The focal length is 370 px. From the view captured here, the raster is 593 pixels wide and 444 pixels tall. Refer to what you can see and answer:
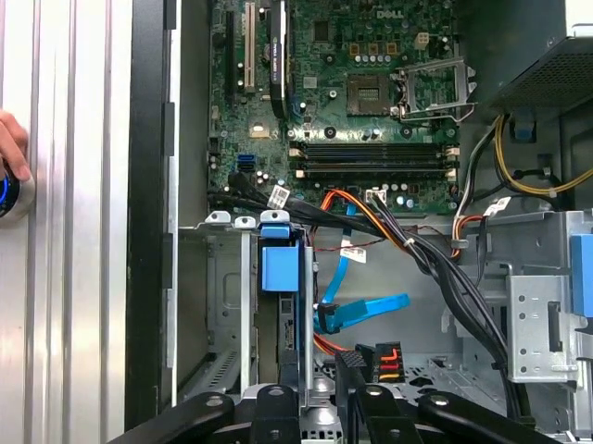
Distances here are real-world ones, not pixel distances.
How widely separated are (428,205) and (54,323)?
0.401m

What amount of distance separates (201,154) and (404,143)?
0.630 feet

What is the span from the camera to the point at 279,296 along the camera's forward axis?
0.727 ft

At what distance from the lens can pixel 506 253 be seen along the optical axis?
27.6cm

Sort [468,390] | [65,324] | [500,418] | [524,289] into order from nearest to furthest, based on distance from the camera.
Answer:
[500,418] → [524,289] → [468,390] → [65,324]

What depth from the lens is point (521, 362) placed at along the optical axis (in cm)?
20.7

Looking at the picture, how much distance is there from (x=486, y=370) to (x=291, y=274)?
212 mm

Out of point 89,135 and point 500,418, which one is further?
point 89,135

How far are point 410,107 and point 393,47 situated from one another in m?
0.064

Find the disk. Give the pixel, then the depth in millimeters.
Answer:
(288, 319), 221 millimeters

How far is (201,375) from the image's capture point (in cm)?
29.1

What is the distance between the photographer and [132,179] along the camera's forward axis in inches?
8.07

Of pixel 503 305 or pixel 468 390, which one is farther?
pixel 503 305

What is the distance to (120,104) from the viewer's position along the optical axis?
1.280 ft

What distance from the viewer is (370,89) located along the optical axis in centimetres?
36.3

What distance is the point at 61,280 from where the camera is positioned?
38.2 cm

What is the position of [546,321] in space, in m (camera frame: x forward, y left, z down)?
(0.208, -0.144, 0.054)

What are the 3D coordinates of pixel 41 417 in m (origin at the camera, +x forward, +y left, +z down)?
(0.376, 0.261, 0.198)
